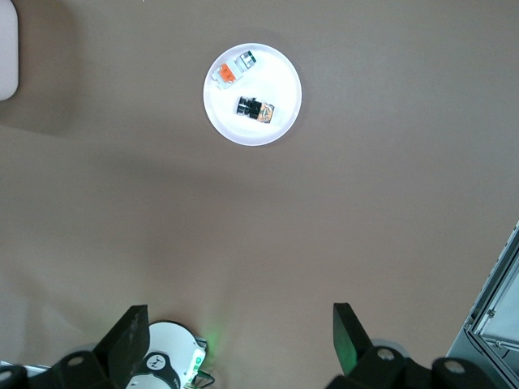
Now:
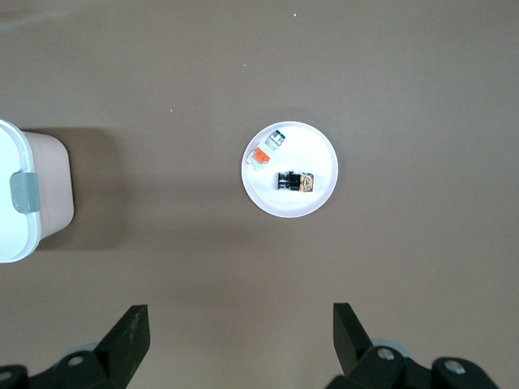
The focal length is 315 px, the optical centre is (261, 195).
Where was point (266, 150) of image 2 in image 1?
[233, 69]
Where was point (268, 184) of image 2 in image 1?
[228, 105]
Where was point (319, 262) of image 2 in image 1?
[260, 195]
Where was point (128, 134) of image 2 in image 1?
[91, 14]
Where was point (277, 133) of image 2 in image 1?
[249, 54]
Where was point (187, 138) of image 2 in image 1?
[155, 35]
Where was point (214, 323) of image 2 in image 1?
[148, 231]
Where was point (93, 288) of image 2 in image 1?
[30, 172]
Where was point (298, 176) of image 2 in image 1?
[259, 104]
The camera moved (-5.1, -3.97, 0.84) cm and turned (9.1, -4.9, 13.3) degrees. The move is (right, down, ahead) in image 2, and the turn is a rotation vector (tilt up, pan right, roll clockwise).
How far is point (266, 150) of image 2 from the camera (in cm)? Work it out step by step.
In image 1: (233, 69)
Lens distortion: small
Corrected for the turn = (233, 69) rotated by (-9.1, 4.9, -13.3) degrees = (239, 130)
Shift in x = 239 - 266 = -27 px
Pixels from centre = 239 - 261 = -22 px
Depth = (focal length · move right - pixels from centre · move ahead) / shift = (315 · (-5.1) - (-22) · 0.84) / (-27) = (-1606.5 - (-18.48)) / (-27) = -1588.02 / (-27) = 58.8 cm
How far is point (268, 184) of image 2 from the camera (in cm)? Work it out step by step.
In image 1: (228, 105)
Lens distortion: small
Corrected for the turn = (228, 105) rotated by (-9.1, 4.9, -13.3) degrees = (242, 164)
Shift in x = 242 - 268 = -26 px
Pixels from centre = 242 - 261 = -19 px
Depth = (focal length · move right - pixels from centre · move ahead) / shift = (315 · (-5.1) - (-19) · 0.84) / (-26) = (-1606.5 - (-15.96)) / (-26) = -1590.54 / (-26) = 61.2 cm
